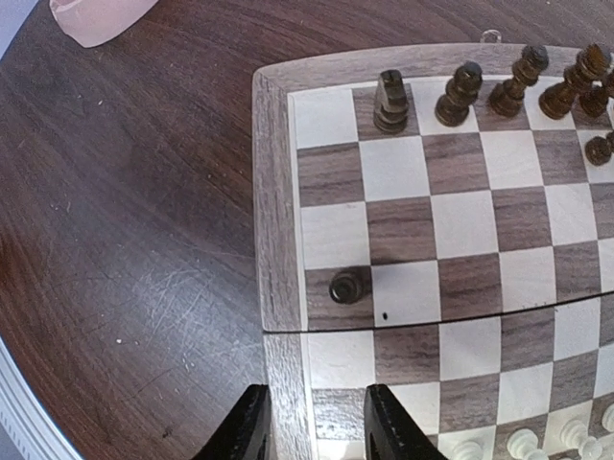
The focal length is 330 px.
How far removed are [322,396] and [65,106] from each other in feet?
1.08

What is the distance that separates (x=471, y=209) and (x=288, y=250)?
8.8 centimetres

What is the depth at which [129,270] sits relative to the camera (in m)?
0.20

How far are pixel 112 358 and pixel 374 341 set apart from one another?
0.628ft

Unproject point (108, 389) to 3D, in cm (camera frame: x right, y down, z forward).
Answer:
(-15.7, 12.6, 19.7)

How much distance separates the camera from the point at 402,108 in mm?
122

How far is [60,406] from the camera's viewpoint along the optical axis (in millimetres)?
208

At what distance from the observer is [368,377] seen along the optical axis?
0.458 feet

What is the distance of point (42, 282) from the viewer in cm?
22.2

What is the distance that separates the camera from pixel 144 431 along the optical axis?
18.8 cm

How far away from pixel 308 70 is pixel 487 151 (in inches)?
4.02

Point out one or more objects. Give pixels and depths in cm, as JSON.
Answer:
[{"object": "board", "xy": [278, 220], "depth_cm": 15.6}]

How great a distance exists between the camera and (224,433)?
0.06 metres

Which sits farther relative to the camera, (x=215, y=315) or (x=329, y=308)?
(x=215, y=315)

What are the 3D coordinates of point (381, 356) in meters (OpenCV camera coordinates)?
(0.032, 0.059, 0.140)

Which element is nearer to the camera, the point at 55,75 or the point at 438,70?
the point at 438,70

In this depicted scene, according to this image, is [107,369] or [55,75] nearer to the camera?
[107,369]

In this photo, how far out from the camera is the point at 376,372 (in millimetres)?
139
